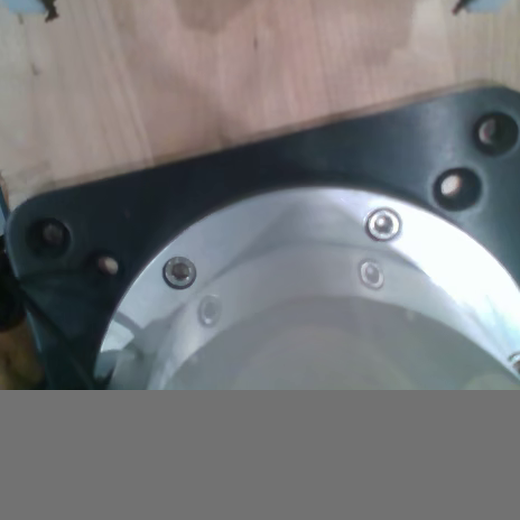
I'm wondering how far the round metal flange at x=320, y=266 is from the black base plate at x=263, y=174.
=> 3.4 centimeters
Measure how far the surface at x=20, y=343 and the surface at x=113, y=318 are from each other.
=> 92.1 centimeters
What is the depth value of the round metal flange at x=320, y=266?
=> 16.7 centimeters
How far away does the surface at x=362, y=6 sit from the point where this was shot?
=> 18.3 centimeters
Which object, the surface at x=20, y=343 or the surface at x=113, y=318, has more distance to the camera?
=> the surface at x=20, y=343
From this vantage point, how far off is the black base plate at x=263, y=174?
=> 18.8 centimeters
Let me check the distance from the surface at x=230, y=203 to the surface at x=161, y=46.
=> 4.7 centimeters
